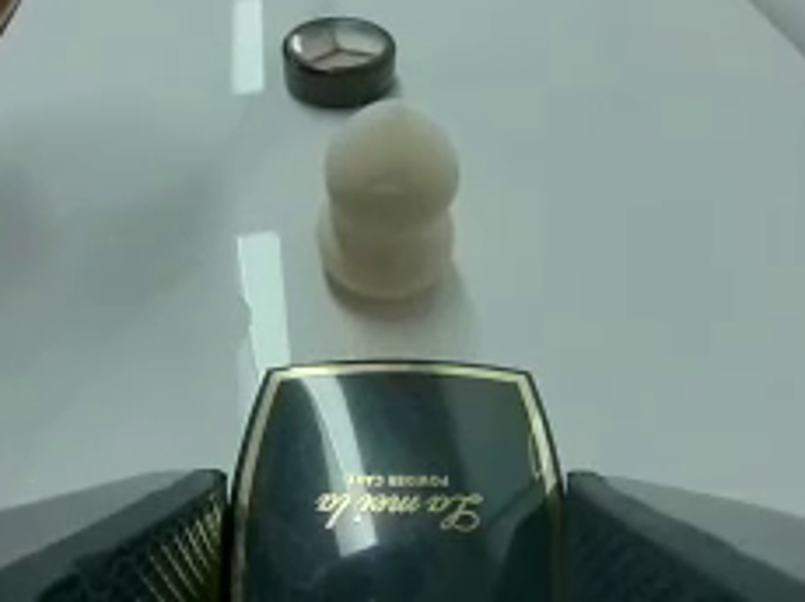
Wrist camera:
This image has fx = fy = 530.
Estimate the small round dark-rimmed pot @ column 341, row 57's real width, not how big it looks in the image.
45 mm
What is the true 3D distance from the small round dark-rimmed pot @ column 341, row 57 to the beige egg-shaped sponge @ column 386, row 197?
111 mm
